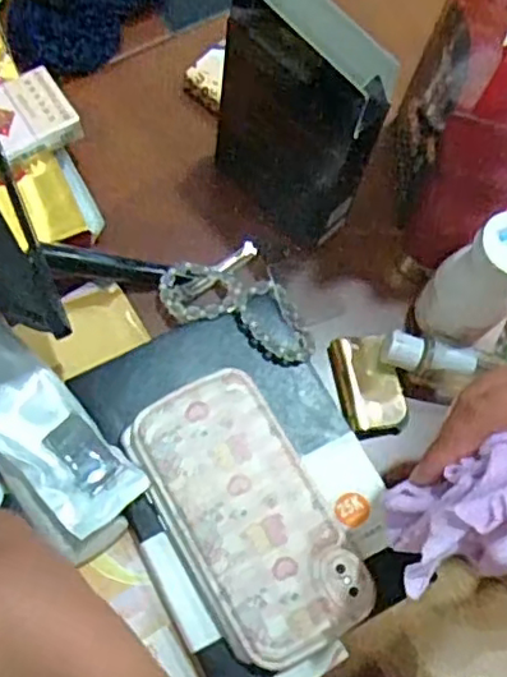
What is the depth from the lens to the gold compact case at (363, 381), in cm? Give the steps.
Opposite edges: (354, 337), (382, 435)
Actual span across the line of sight ≈ 6.5 cm
Apparent span = sqrt((382 - 354)^2 + (435 - 337)^2) = 102 px
Focal length ≈ 730 px
Depth = focal length * actual span / apparent span = 730 * 6.5 / 102 = 46.5 cm
